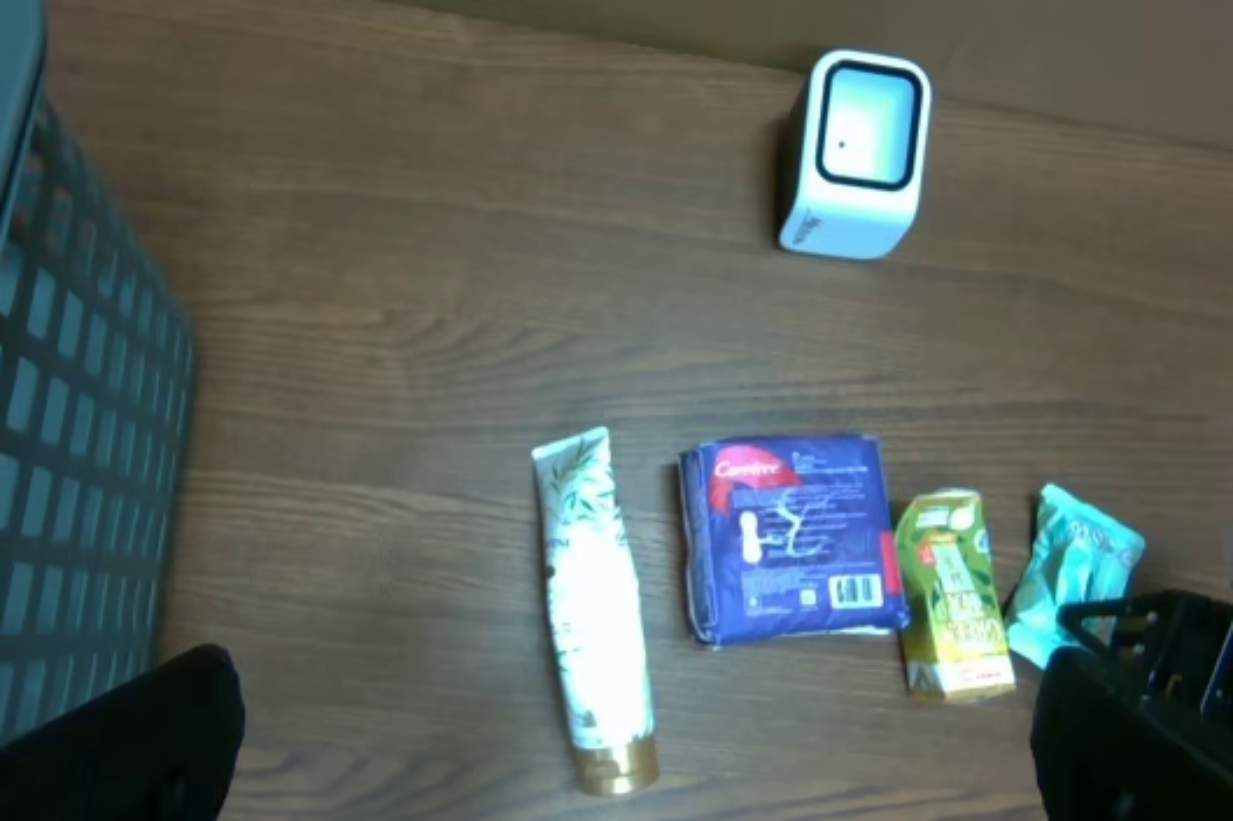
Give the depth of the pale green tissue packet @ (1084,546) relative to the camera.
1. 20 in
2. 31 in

1. 20 in

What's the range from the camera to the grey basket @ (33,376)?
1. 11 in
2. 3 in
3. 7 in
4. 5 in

1. 11 in

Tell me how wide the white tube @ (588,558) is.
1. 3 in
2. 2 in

2. 2 in

